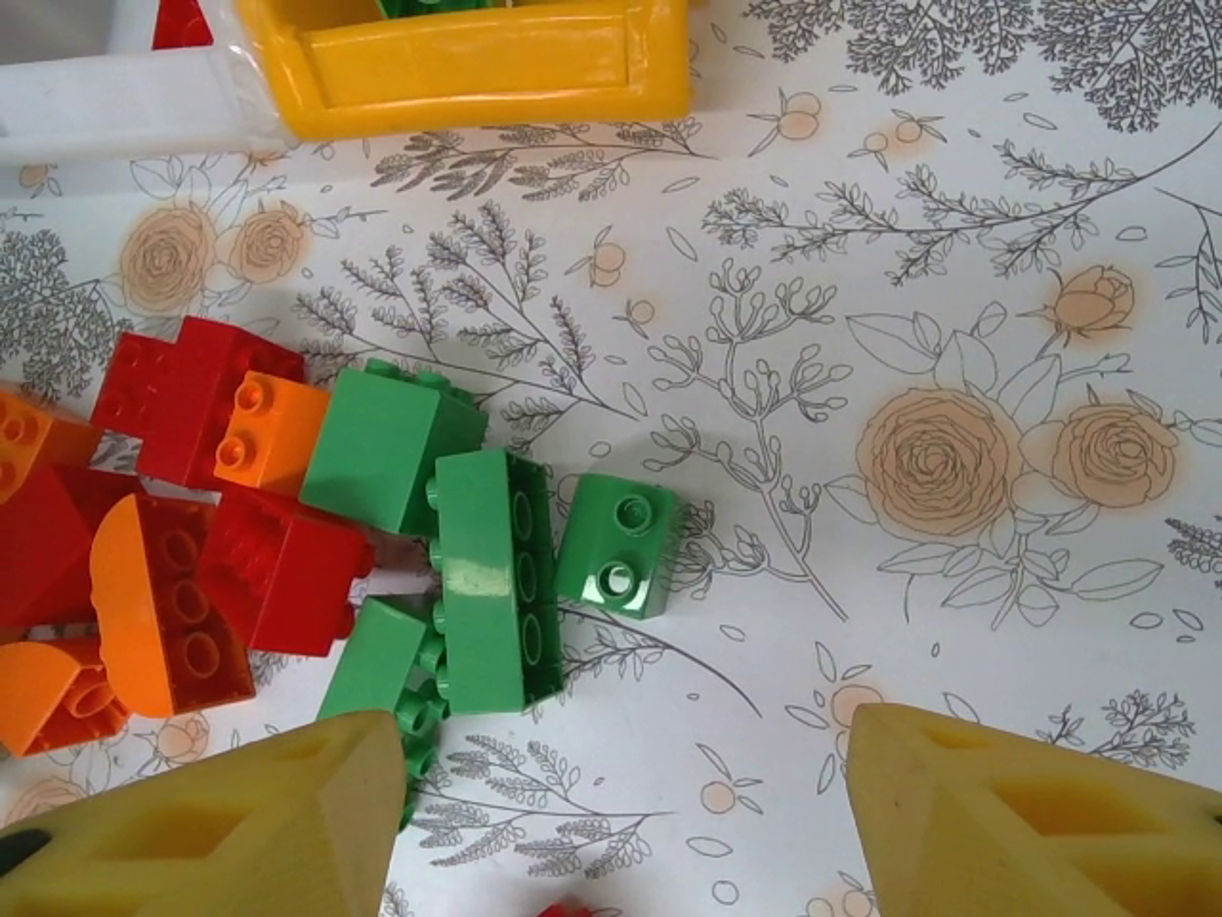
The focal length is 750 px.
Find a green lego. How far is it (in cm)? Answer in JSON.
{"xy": [499, 619], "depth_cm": 17.9}
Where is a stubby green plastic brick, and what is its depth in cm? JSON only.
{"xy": [625, 524], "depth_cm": 17.8}
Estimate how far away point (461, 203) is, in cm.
23.6
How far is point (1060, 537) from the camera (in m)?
0.182
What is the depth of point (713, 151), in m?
0.219
